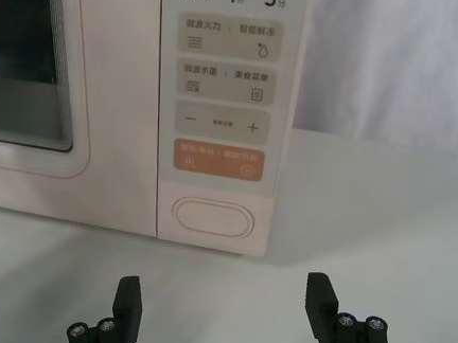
> How long do you think the button at (214,217) is in meters? Reply in plain English.
Roughly 0.056 m.
> Estimate the camera's range to the button at (214,217). I need it in meters. Reply in plain English.
Close to 0.292 m.
